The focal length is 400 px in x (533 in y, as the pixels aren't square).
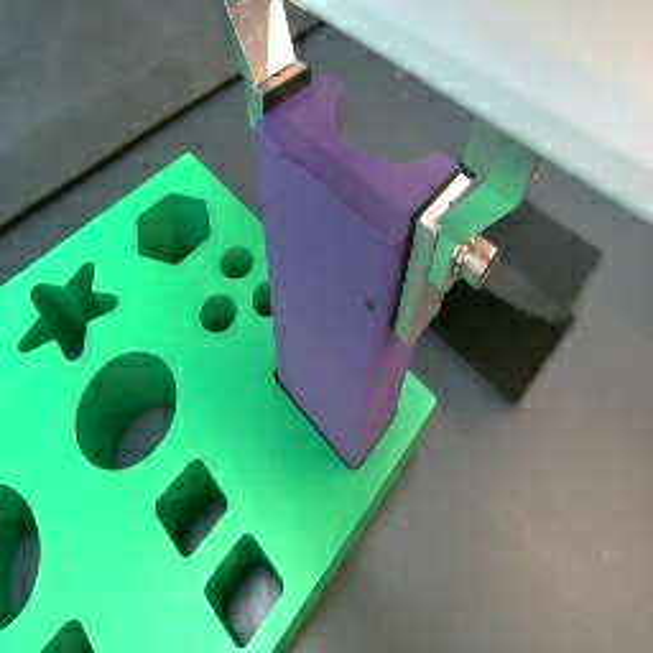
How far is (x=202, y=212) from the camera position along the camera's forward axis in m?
0.299

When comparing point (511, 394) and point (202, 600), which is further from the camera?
point (511, 394)

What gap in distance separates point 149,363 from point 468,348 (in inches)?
8.45

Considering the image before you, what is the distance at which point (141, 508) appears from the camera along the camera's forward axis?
0.195 m

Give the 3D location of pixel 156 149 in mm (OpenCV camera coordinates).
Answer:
(-160, -134, 393)

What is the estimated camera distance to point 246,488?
7.94 inches

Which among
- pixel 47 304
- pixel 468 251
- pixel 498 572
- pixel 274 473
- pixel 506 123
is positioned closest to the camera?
pixel 506 123

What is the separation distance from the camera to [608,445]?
26.6cm

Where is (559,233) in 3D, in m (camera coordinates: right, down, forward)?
(0.185, -0.055, 0.304)

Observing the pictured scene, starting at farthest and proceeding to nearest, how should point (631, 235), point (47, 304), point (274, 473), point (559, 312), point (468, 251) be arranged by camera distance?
point (631, 235)
point (559, 312)
point (47, 304)
point (274, 473)
point (468, 251)

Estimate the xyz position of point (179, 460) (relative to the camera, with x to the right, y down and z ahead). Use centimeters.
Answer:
(-7.2, 5.1, 20.7)

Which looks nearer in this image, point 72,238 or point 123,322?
point 123,322

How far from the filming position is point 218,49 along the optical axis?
16.84 inches

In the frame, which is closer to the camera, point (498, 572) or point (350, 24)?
point (350, 24)

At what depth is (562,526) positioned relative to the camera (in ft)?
0.798

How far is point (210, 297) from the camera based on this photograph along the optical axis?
0.253 meters

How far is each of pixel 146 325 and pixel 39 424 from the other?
0.068m

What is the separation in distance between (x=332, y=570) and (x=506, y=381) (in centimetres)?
15.5

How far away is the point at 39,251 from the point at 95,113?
0.112 meters

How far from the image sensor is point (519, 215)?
1.043 feet

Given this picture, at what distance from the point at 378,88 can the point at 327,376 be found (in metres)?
0.349

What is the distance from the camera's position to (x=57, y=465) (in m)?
0.204

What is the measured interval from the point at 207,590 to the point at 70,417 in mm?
105
